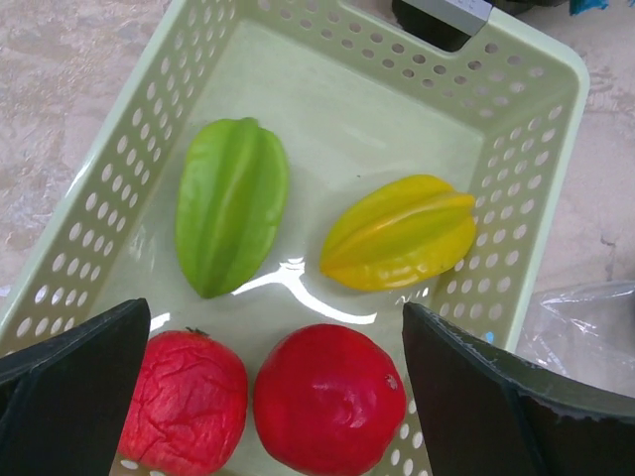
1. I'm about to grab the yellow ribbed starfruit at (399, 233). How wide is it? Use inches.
2
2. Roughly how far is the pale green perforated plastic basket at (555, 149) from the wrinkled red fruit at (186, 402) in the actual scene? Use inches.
9
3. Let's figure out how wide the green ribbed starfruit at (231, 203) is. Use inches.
2
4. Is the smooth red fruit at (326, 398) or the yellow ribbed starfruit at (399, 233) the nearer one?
smooth red fruit
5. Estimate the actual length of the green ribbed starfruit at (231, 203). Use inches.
4
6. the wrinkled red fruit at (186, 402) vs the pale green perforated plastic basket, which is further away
pale green perforated plastic basket
